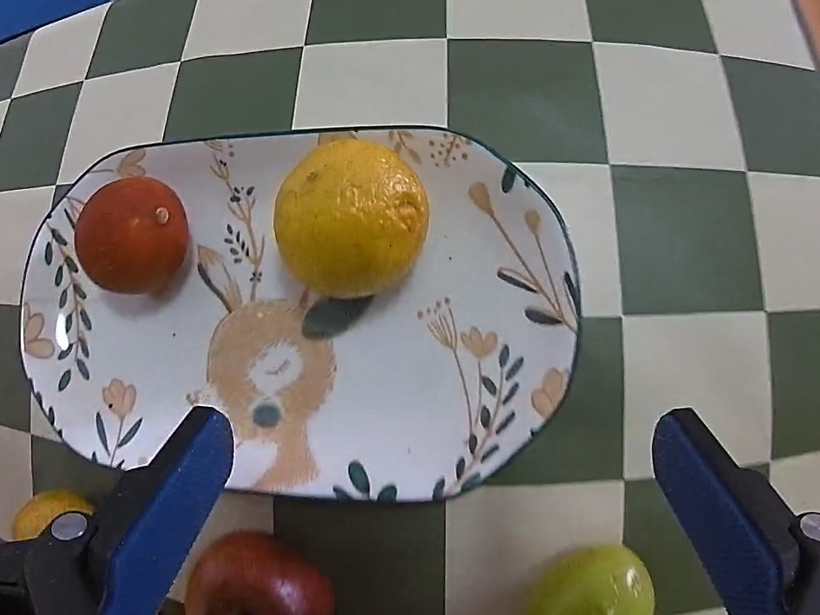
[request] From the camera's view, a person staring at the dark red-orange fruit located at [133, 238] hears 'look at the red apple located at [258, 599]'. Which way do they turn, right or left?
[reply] Right.
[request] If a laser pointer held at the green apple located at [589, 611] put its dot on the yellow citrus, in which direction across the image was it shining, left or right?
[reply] Left.
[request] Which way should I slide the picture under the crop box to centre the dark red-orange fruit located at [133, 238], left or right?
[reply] Right.
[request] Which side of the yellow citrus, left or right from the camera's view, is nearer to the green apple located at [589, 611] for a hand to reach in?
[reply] Right.
